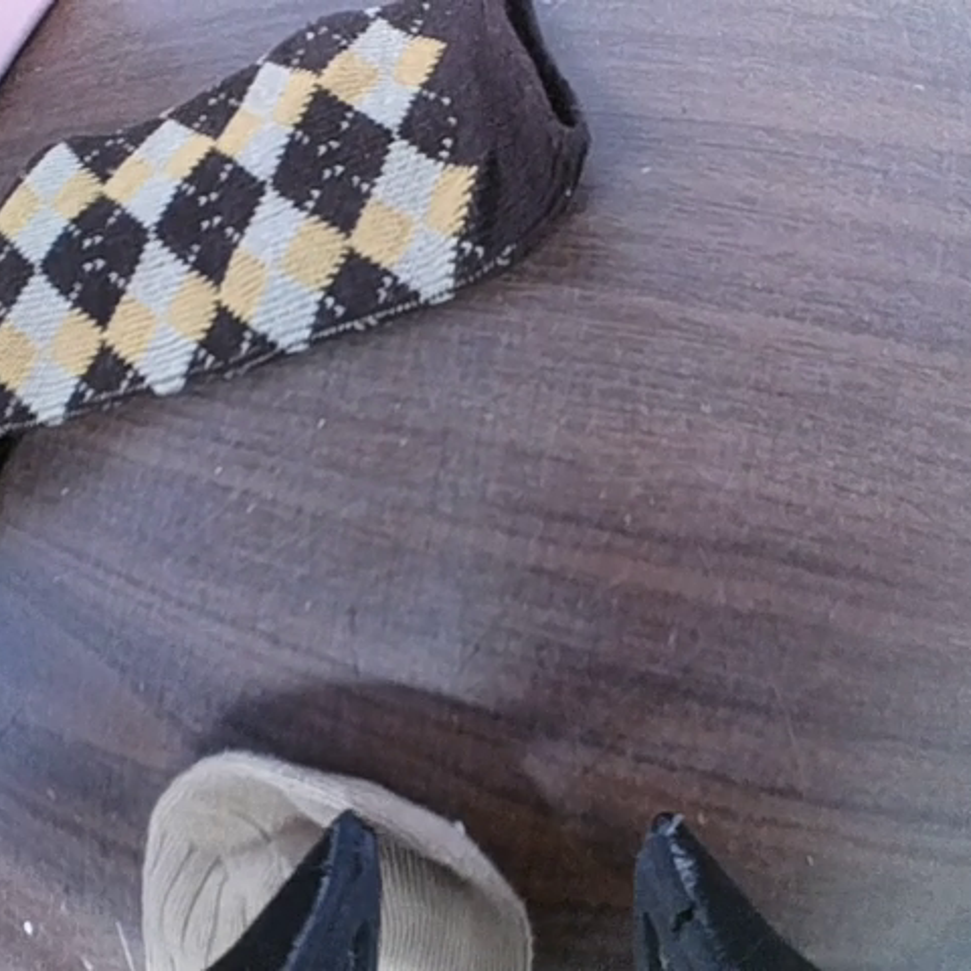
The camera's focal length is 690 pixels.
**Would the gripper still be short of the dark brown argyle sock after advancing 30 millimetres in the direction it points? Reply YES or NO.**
YES

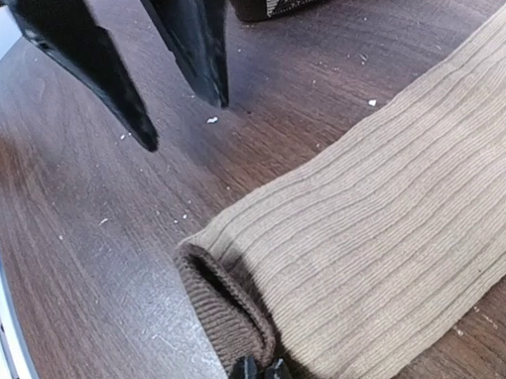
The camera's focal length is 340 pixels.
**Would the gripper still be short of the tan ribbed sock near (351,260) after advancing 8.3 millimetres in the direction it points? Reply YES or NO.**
YES

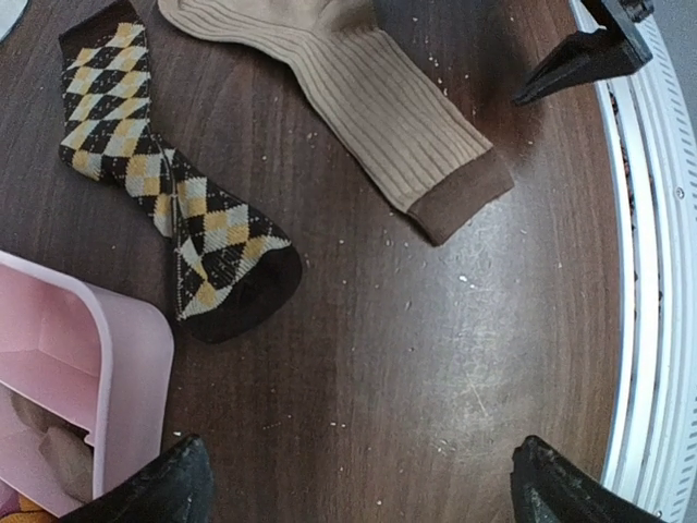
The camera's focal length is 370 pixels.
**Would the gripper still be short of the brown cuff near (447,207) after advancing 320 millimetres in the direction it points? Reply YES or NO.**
NO

